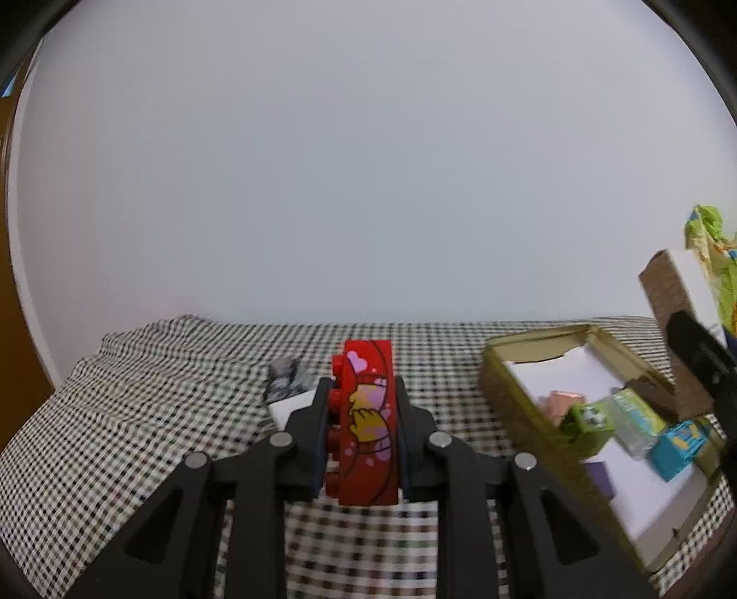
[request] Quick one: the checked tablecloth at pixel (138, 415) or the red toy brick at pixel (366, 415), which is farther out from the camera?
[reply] Probably the checked tablecloth.
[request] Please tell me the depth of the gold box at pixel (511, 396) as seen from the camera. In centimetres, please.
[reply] It's 20.5 centimetres away.
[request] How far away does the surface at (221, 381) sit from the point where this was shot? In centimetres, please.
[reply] About 29.9 centimetres.
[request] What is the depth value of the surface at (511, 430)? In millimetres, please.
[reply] 203 millimetres or so.
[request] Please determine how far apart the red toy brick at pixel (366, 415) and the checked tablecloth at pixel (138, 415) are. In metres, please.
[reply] Roughly 0.299 metres.
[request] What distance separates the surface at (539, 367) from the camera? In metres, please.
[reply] Depth: 0.270 metres.
